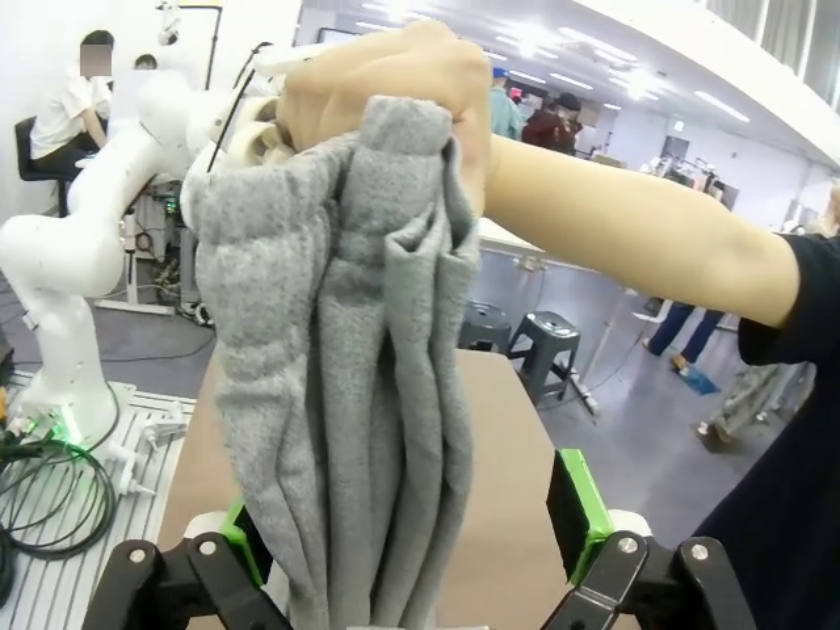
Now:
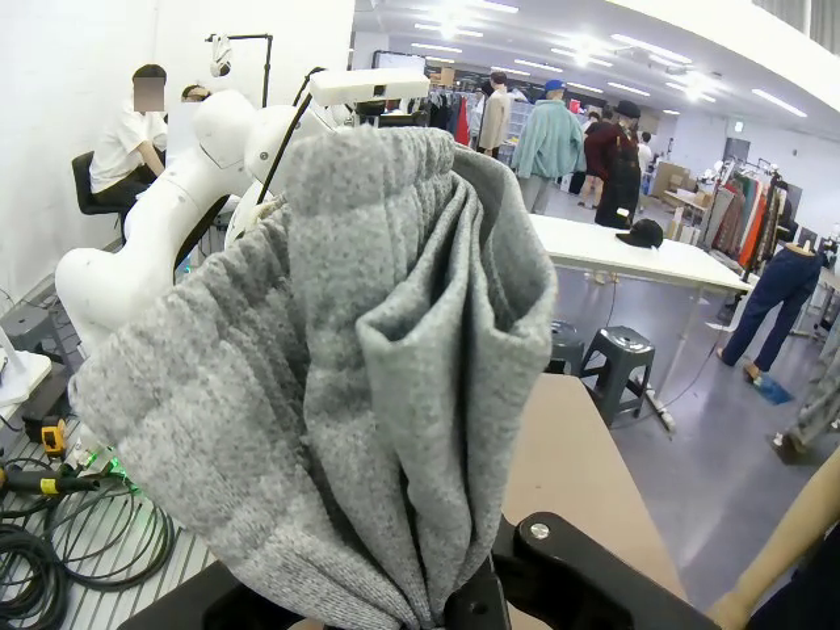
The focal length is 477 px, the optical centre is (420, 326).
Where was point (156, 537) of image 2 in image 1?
[98, 504]
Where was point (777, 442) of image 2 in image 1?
[702, 431]
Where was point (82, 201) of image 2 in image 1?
[22, 167]
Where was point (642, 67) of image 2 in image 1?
[587, 61]
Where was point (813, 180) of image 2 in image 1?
[749, 182]
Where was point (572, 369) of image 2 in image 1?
[500, 350]
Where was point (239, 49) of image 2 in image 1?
[188, 19]
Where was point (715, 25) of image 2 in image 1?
[665, 27]
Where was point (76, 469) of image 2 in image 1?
[19, 436]
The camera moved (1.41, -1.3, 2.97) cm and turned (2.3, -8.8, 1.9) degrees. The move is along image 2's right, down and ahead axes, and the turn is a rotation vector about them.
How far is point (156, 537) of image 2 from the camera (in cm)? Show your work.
Same point in image 1: (98, 504)
Lens distortion: too large to triangulate
Depth ≈ 62.3 cm
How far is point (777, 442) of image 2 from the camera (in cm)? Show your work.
Same point in image 1: (702, 431)
Lens distortion: too large to triangulate
Depth ≈ 215.0 cm
